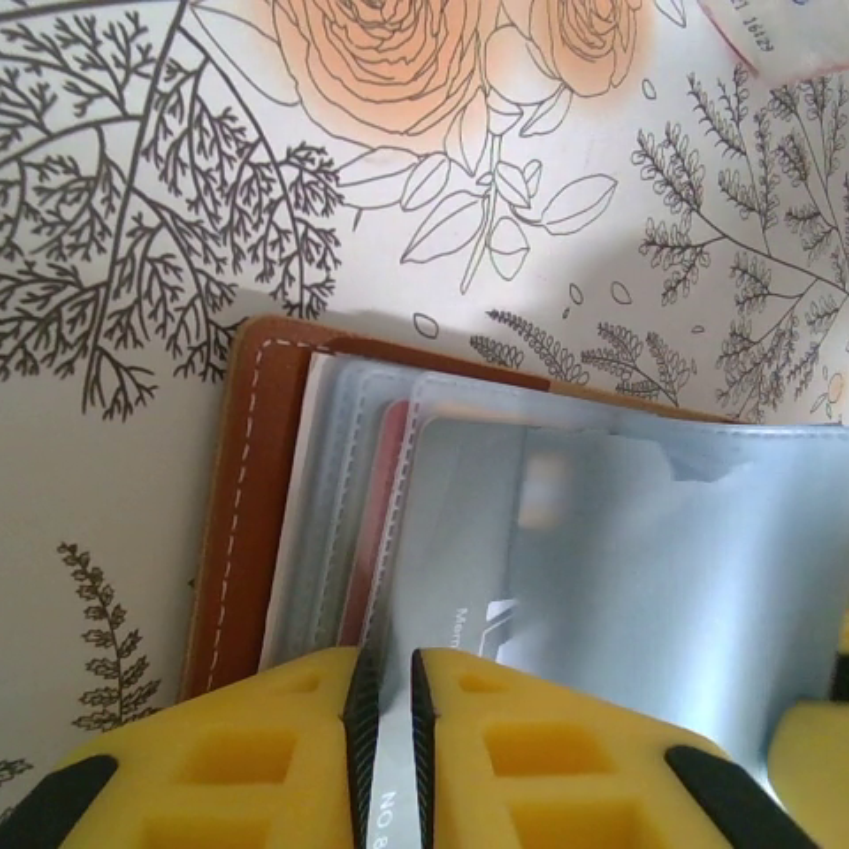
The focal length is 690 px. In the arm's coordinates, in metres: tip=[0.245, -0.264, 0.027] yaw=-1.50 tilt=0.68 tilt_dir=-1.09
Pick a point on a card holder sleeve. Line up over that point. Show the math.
Card holder sleeve: at (637, 531)
Spot straight below the gripper: (382, 671)
Gap right in the image ≈ 0.048 m
Gap up in the image ≈ 0.012 m
Image right, in the arm's axes = (cos(yaw), sin(yaw)) = (cos(-1.50), sin(-1.50)) = (0.071, -0.997)
Image up, in the arm's axes = (-sin(yaw), cos(yaw)) = (0.997, 0.071)
Move = gap right × image right + gap up × image up = 0.048 × (0.071, -0.997) + 0.012 × (0.997, 0.071) = (0.015, -0.047) m
New position = tip + move = (0.245, -0.264) + (0.015, -0.047) = (0.260, -0.311) m
Length of the move = √(0.015² + (-0.047)²) = 0.049 m
Already lined up (within 0.02 m)? 0.049 ≥ 0.02, so no
